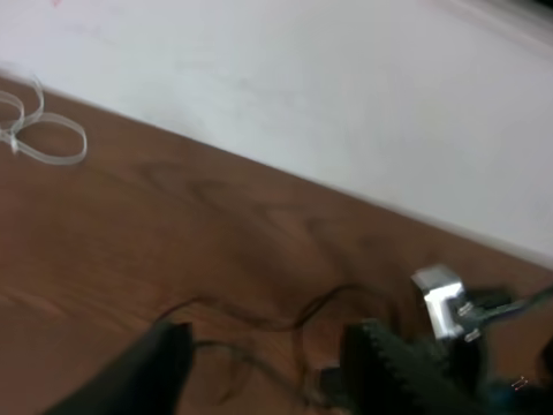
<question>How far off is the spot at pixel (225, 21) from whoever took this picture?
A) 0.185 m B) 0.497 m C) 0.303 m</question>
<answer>B) 0.497 m</answer>
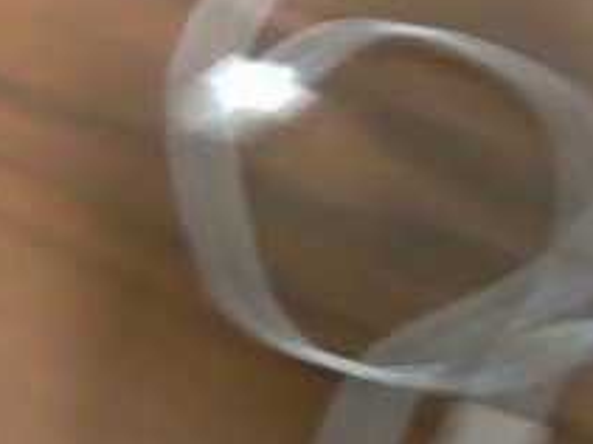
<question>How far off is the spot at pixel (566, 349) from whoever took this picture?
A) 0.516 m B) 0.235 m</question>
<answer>B) 0.235 m</answer>
